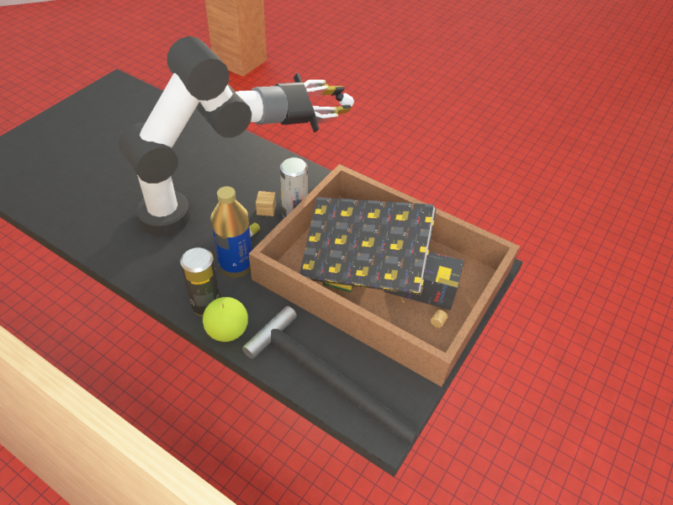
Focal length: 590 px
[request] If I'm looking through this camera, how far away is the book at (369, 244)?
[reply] About 105.2 cm.
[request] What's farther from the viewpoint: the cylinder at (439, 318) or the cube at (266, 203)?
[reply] The cube.
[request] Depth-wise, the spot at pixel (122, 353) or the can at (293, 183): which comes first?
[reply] The can at (293, 183).
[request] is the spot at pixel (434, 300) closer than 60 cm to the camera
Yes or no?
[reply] No.
